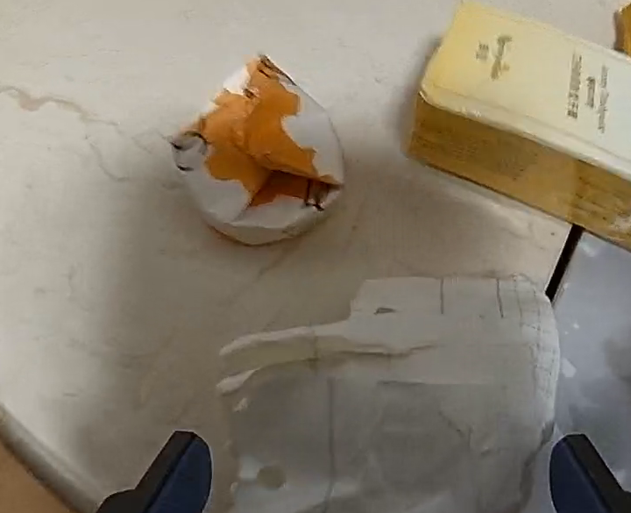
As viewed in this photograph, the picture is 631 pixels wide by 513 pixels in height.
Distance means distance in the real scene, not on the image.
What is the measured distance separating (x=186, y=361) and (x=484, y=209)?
10.3 cm

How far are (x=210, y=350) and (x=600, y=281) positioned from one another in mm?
124

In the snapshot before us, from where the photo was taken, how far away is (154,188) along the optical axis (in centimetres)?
17.6

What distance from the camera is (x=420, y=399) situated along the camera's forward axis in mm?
102

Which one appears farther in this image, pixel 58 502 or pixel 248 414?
pixel 58 502

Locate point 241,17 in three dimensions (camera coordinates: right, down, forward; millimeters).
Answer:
(-32, -97, 205)

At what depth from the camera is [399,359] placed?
0.104 meters

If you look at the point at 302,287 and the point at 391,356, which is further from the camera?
the point at 302,287

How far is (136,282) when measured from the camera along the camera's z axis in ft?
0.538

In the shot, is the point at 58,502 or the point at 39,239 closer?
the point at 58,502

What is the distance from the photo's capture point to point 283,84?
0.157 meters

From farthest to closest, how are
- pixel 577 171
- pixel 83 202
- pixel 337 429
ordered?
pixel 83 202 > pixel 577 171 > pixel 337 429

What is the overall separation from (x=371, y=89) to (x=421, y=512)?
14.1cm

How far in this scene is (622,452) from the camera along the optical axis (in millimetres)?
137

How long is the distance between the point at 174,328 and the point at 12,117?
4.80 inches

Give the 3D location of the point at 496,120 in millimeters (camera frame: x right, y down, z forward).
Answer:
(45, -35, 130)

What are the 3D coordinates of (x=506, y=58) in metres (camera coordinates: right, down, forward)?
(0.051, -0.056, 0.136)

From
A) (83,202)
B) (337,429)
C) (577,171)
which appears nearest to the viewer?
(337,429)

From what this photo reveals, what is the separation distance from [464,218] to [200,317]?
0.284ft

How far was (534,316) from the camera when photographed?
0.114 meters

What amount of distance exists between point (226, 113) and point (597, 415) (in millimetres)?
141

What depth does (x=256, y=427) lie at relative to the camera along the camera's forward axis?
10.5 cm

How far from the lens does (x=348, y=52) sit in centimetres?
19.4
